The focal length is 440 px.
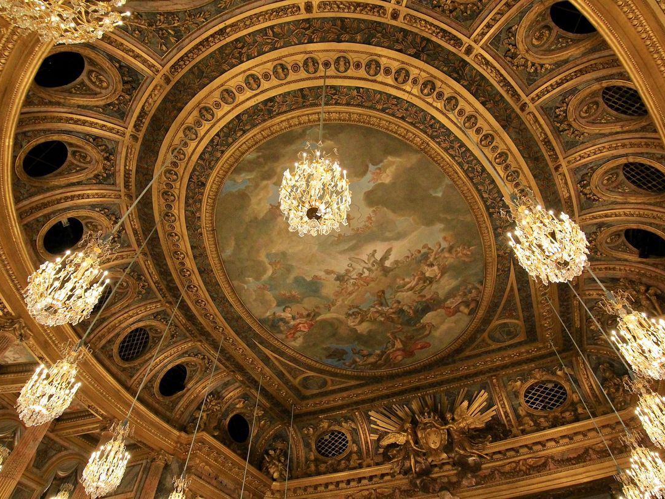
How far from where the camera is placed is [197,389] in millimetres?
12861

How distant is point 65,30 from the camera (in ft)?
15.1

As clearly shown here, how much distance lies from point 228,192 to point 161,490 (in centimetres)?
791

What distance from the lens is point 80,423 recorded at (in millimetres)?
11200

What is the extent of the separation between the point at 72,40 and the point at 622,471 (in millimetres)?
12633

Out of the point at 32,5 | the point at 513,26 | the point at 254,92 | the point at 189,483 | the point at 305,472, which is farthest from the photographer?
the point at 305,472

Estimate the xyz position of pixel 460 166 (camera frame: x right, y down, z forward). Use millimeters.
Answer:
(2960, -1909, 10050)

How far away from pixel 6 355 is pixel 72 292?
5.34 metres

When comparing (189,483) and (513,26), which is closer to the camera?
(513,26)

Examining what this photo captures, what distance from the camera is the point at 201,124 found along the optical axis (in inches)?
368

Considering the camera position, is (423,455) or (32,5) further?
(423,455)

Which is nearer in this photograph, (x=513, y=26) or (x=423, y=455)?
(x=513, y=26)

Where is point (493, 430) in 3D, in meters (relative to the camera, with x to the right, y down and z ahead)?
(4.61, 5.19, 12.47)

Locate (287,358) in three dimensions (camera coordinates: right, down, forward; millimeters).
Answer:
(-1375, 3370, 13467)

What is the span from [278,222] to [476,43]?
5933 millimetres

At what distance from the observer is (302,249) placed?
11535 millimetres

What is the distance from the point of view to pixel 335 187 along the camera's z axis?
26.3ft

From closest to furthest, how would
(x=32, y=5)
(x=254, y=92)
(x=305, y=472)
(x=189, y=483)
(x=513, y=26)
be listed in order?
(x=32, y=5)
(x=513, y=26)
(x=254, y=92)
(x=189, y=483)
(x=305, y=472)

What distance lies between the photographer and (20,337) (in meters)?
8.75

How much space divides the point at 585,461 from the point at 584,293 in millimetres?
4235

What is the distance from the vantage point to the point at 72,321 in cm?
618

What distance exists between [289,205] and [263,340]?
6.93 metres

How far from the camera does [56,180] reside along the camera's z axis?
343 inches
